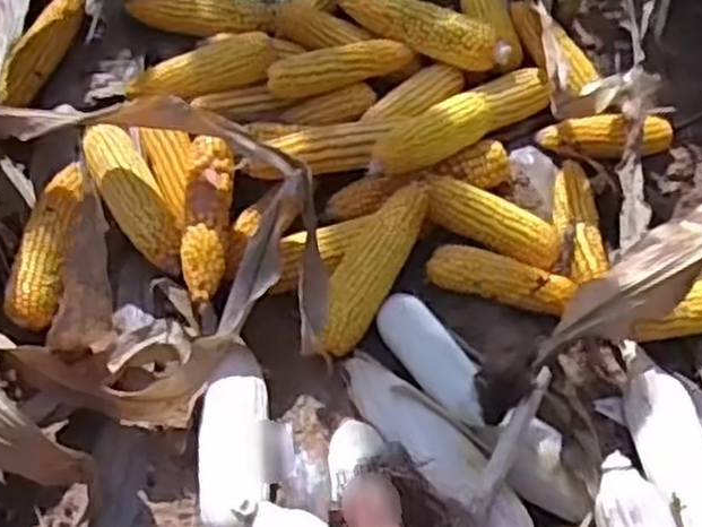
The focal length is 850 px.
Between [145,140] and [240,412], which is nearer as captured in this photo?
[240,412]

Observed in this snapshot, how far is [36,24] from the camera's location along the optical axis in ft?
3.321

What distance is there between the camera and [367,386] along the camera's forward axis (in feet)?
2.499

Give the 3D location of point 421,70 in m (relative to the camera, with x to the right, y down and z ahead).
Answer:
(0.081, -0.224, 0.991)

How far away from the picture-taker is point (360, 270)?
809 mm

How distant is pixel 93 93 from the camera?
1000 mm

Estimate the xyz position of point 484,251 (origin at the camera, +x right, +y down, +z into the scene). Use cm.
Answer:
(12.7, -1.1, 82.0)

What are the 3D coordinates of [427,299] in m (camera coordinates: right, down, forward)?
(0.076, 0.035, 0.848)

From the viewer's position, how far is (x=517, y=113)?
949 mm

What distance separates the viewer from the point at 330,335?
78.5 cm

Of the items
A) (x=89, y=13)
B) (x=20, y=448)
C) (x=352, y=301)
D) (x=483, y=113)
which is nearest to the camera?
(x=20, y=448)

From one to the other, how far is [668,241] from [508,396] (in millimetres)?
215

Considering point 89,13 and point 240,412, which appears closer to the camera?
point 240,412

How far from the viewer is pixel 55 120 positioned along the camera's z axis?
2.748 ft

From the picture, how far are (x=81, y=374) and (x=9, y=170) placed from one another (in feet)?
1.088

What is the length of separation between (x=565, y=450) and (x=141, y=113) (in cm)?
48.5

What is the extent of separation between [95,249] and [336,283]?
243mm

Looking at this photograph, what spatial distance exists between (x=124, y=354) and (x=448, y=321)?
31.0 centimetres

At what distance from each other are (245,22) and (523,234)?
42.0 centimetres

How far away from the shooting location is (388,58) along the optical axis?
0.953 metres

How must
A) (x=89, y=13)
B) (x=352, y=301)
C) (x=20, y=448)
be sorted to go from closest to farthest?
(x=20, y=448)
(x=352, y=301)
(x=89, y=13)

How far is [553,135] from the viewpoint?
96.4 centimetres
